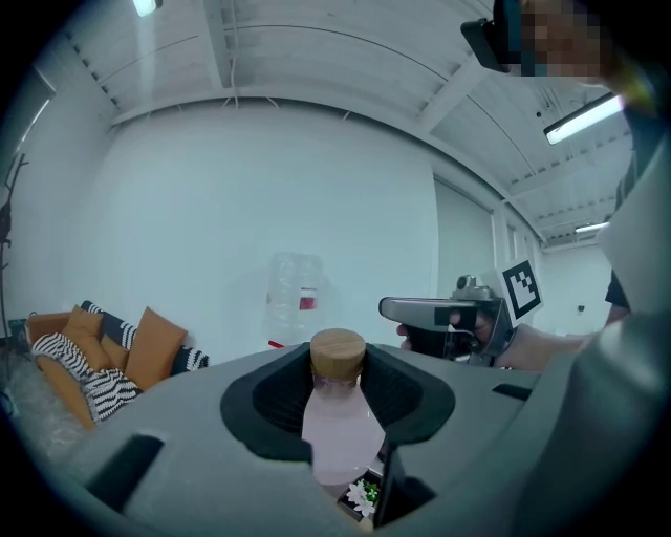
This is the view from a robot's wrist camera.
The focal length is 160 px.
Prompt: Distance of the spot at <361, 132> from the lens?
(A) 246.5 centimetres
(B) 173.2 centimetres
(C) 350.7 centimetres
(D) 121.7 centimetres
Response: D

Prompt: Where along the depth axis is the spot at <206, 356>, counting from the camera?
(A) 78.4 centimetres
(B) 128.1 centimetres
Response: A

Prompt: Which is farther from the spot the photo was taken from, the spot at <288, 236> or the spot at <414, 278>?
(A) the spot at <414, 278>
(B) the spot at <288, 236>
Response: A

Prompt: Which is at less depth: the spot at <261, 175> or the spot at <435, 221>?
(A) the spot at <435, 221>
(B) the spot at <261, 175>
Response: B

